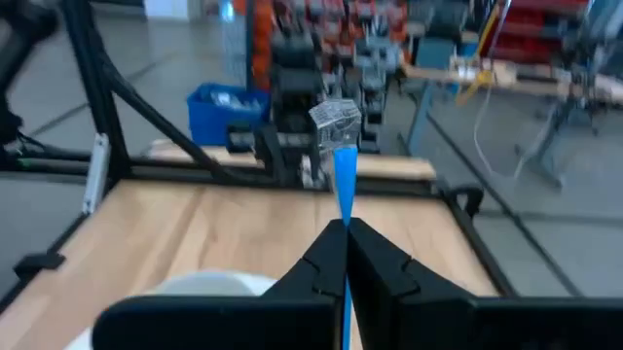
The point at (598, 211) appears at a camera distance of 7.3 ft.
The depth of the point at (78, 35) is 1.7 ft.
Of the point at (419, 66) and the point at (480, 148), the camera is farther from the point at (480, 148).
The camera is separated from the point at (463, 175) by 8.1 ft.
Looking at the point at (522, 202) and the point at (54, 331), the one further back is the point at (522, 202).
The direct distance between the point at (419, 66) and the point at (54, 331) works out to 7.2 ft.
